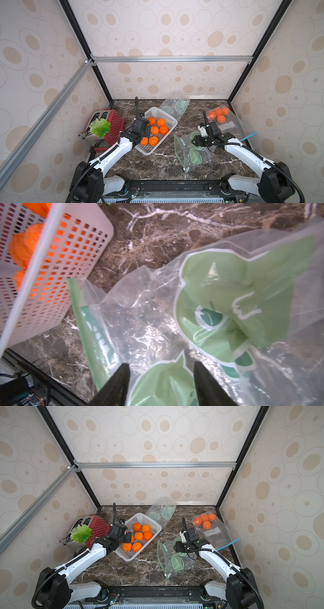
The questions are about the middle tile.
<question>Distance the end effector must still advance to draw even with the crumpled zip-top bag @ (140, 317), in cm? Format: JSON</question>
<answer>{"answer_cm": 11.1}</answer>
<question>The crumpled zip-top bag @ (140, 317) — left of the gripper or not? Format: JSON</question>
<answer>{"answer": true}</answer>
